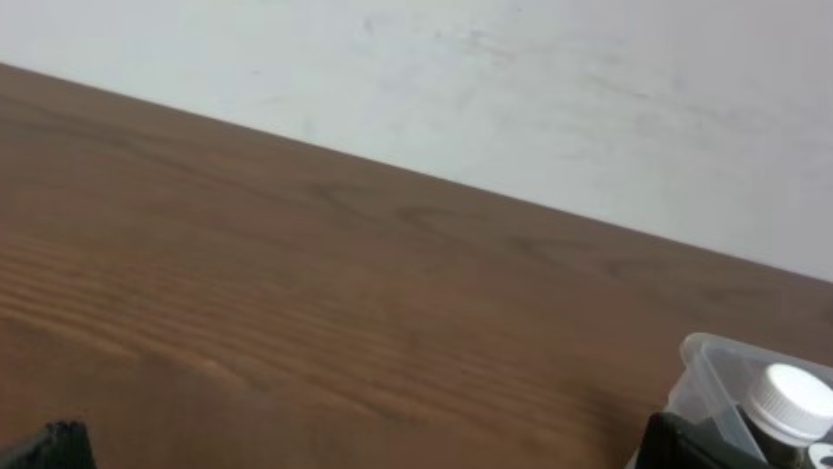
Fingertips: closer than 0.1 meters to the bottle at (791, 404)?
No
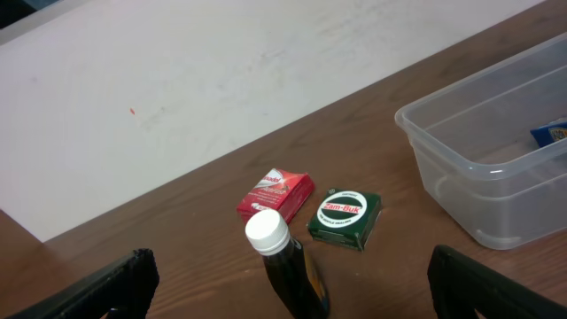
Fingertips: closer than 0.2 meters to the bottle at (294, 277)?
Yes
